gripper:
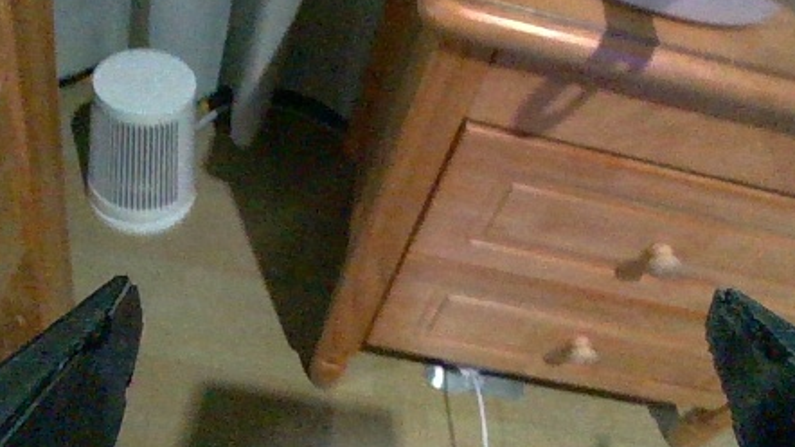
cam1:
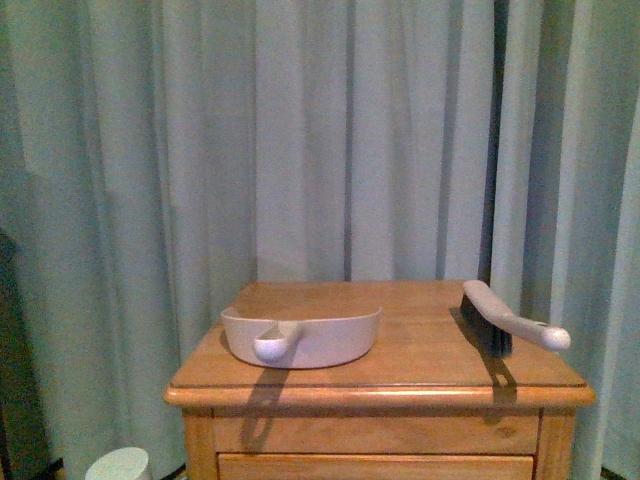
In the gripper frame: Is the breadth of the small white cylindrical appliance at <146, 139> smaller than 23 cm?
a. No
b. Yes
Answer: b
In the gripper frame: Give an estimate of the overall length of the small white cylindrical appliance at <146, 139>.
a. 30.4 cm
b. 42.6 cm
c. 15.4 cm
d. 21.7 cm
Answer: d
